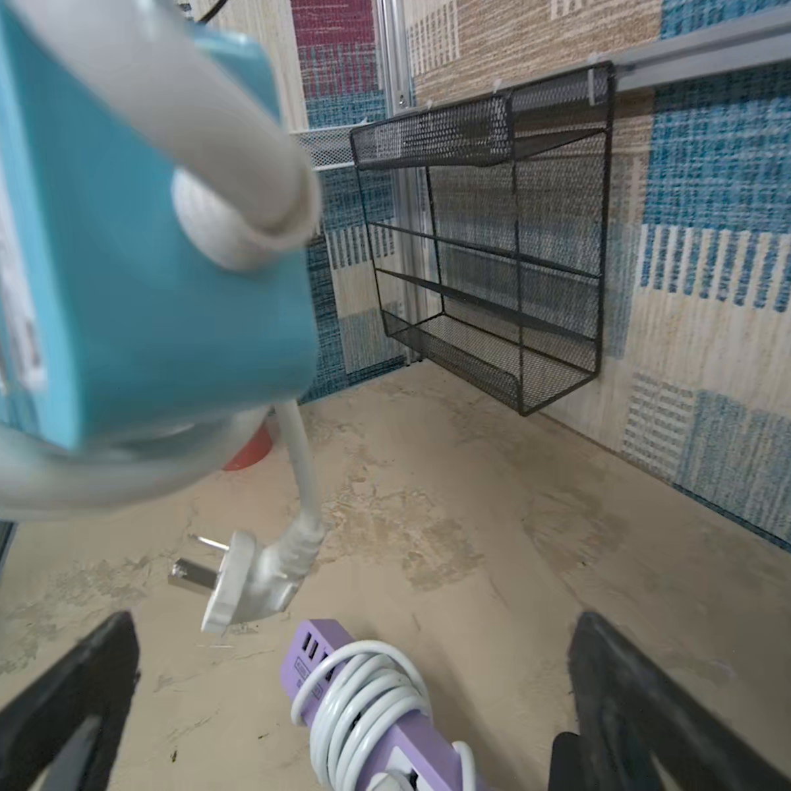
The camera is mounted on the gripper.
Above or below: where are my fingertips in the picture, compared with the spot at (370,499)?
below

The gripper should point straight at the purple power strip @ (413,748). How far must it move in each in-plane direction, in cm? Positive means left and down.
[-3, 19]

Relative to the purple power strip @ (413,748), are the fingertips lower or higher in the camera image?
higher

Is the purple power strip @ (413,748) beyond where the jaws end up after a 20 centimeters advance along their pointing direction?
nope

